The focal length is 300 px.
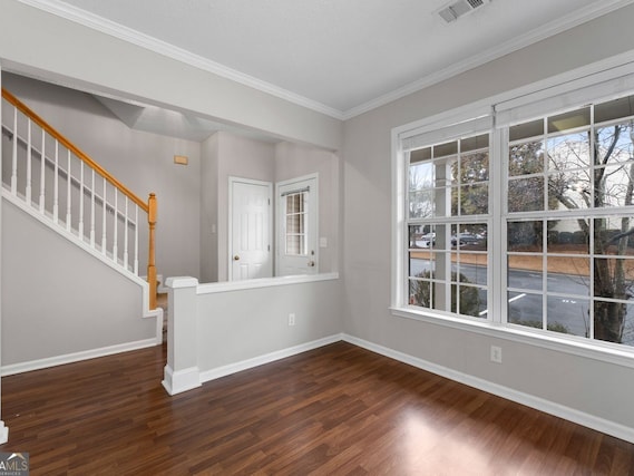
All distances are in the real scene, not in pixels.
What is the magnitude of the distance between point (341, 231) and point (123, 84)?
2.58 metres

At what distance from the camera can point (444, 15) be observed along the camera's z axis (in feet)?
6.74

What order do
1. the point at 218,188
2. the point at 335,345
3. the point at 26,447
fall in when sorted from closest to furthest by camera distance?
the point at 26,447, the point at 335,345, the point at 218,188

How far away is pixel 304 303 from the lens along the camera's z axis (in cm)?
348

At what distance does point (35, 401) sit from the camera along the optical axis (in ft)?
7.56

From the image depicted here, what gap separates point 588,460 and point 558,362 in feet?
1.99

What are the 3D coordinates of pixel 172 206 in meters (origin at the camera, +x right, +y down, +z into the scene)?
(-2.61, -0.56, 5.42)

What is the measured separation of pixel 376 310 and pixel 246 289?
146 cm

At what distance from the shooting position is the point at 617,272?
205cm

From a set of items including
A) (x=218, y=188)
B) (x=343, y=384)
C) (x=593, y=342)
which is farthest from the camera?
(x=218, y=188)

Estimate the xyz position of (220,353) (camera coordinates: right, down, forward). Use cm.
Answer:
(-90, 107, 280)

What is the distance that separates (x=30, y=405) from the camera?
88.7 inches

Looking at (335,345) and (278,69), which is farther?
(335,345)

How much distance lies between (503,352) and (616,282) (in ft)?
2.98

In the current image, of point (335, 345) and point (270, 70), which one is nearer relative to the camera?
point (270, 70)

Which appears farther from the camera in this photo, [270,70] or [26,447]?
[270,70]

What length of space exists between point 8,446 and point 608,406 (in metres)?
3.76

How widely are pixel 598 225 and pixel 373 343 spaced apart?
2.28 metres

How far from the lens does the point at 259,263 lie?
16.9 ft

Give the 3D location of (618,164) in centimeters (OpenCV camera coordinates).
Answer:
(201, -49, 203)

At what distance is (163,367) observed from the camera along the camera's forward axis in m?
2.97

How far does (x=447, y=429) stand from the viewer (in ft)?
6.68

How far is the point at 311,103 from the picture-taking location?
3.40 meters
